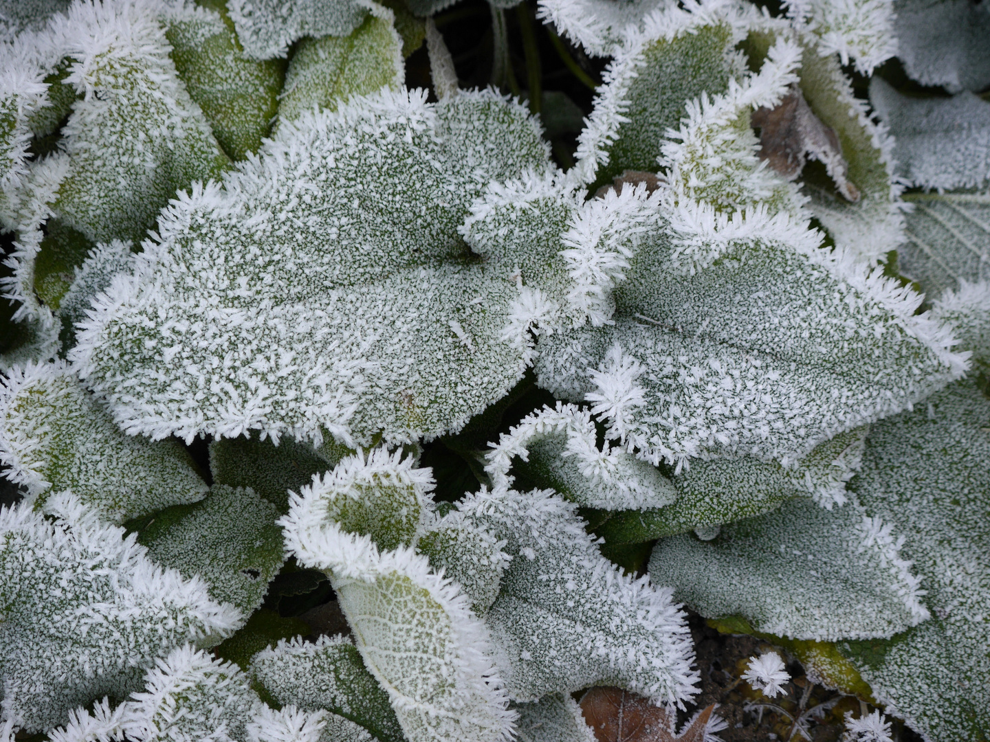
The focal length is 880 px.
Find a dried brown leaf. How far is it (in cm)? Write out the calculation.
Location: (801, 141)
Edge pixels: (760, 108), (859, 194)
Size in the image = √((859 - 760)² + (194 - 108)²) = 131 px
Real size ≈ 2.3 cm
Distance = focal length × real size / size in the image = 880 × 2.3 / 131 = 15.5 cm
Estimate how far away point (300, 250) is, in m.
0.14
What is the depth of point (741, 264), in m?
0.14
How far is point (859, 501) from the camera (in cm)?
16.0
